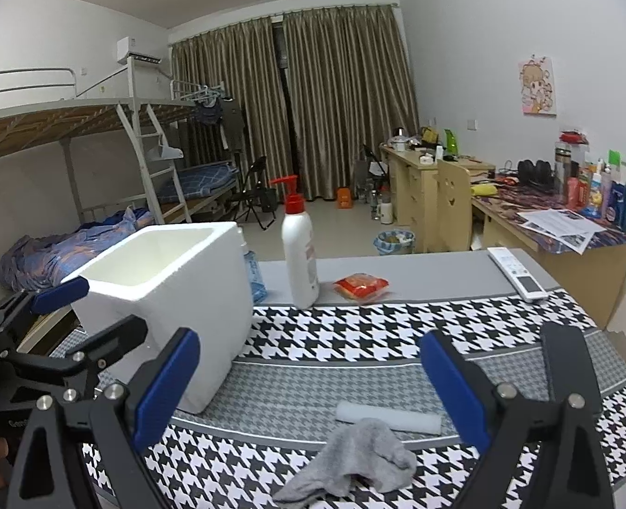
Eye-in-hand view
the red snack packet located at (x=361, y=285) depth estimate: 43.8 centimeters
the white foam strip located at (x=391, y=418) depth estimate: 23.7 centimeters
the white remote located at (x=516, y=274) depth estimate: 40.9 centimeters
